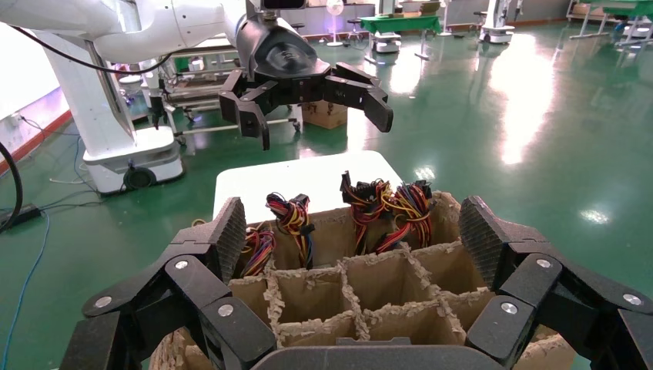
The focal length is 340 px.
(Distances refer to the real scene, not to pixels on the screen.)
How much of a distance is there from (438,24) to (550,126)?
10.839 feet

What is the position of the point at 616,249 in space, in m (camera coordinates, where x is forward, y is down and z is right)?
(1.819, 0.331, 1.572)

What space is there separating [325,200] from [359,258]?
1.899 ft

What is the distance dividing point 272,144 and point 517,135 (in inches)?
87.67

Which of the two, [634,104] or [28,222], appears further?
[634,104]

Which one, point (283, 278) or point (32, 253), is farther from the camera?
point (32, 253)

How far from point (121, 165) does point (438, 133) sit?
8.563ft

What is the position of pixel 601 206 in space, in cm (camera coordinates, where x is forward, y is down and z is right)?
(212.5, 11.6, 174.3)

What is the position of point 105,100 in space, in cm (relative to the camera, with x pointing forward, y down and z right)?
(214.7, -56.8, -143.8)

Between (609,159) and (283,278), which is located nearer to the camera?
(283,278)

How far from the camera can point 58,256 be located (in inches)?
76.14

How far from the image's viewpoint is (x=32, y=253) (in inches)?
77.17

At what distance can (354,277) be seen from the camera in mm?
437

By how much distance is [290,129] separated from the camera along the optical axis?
3296mm

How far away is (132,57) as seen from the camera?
52.8 centimetres

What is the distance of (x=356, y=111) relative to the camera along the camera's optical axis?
365.5cm

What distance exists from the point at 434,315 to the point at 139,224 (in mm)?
2224

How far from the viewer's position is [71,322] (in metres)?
1.55

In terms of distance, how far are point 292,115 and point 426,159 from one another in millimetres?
1329

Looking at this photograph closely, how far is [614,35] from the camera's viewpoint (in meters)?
6.27

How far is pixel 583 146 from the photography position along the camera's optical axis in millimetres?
2789

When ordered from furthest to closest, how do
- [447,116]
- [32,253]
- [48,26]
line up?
[447,116] → [32,253] → [48,26]

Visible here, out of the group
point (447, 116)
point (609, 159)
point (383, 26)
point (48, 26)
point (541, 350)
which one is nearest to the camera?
point (541, 350)
